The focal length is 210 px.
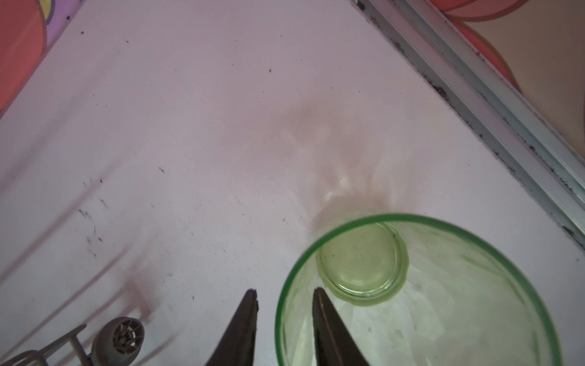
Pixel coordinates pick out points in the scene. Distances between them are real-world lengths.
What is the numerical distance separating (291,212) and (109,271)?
0.19 meters

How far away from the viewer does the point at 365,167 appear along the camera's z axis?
0.518 feet

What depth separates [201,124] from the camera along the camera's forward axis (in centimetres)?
17.9

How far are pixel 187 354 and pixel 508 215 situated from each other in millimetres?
269

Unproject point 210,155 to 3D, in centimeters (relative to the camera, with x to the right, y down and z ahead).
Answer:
(-7.2, -2.3, 17.8)

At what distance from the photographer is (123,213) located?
19.3 centimetres

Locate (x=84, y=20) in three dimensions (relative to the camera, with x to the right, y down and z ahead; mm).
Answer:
(-212, -156, 199)

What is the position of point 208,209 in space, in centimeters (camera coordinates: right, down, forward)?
(-7.4, 2.1, 17.9)

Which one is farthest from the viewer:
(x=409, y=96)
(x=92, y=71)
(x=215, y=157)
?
(x=92, y=71)

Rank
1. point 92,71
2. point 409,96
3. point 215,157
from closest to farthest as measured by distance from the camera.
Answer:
1. point 409,96
2. point 215,157
3. point 92,71

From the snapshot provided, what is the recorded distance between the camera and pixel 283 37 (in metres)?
0.17

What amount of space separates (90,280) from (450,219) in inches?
12.85

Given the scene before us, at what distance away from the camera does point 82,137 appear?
0.20 m

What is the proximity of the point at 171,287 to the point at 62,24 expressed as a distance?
304mm

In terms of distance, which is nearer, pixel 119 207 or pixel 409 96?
pixel 409 96

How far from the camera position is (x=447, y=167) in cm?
14.9

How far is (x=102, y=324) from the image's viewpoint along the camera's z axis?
19.8cm

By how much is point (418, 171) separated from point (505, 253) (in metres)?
0.07

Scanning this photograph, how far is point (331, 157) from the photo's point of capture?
0.16 m

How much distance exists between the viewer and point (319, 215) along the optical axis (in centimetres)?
16.3

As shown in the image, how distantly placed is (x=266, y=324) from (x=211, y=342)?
0.178ft

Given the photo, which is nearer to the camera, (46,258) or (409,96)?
(409,96)
